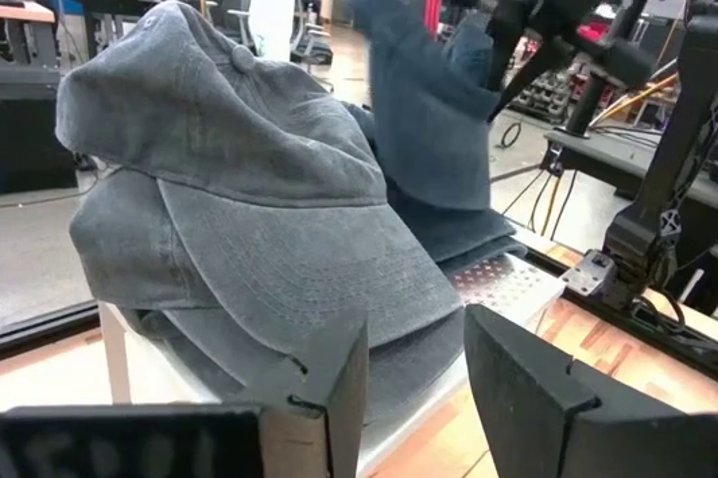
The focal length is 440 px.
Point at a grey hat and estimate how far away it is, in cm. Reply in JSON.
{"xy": [241, 226], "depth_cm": 19.6}
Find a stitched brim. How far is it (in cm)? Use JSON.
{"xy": [286, 247], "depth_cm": 20.7}
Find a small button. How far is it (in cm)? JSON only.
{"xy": [241, 54], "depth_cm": 26.3}
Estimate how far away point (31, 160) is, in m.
2.35
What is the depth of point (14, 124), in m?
2.24
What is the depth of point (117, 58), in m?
0.20
